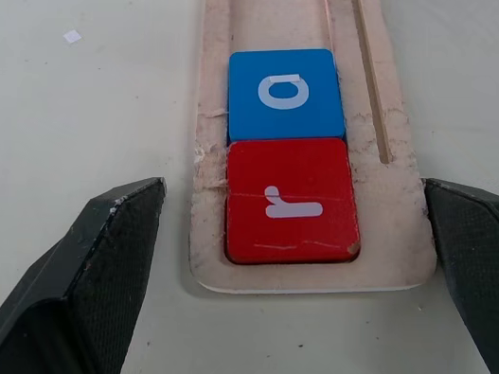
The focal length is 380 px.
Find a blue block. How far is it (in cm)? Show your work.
Location: (283, 92)
Edges: (230, 96), (339, 92)
Size in the image = sqrt((339 - 230)^2 + (96 - 92)^2) = 109 px
Physical size ≈ 3.1 cm
Distance = focal length * physical size / size in the image = 380 * 3.1 / 109 = 10.8 cm
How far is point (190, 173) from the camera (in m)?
0.11
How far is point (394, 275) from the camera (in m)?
0.09
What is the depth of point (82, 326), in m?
0.06
